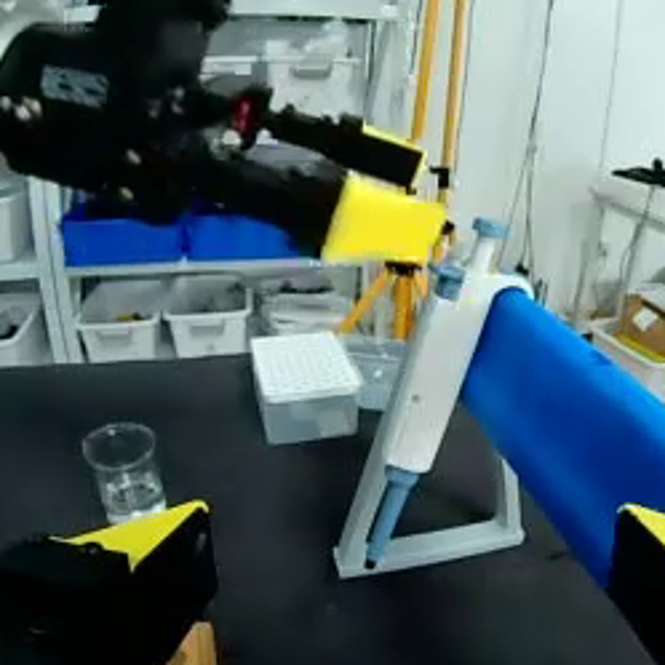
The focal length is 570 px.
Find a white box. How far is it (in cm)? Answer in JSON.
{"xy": [303, 372], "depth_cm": 59.7}
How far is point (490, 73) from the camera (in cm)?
235.5
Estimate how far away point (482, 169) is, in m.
2.530
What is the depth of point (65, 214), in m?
1.601
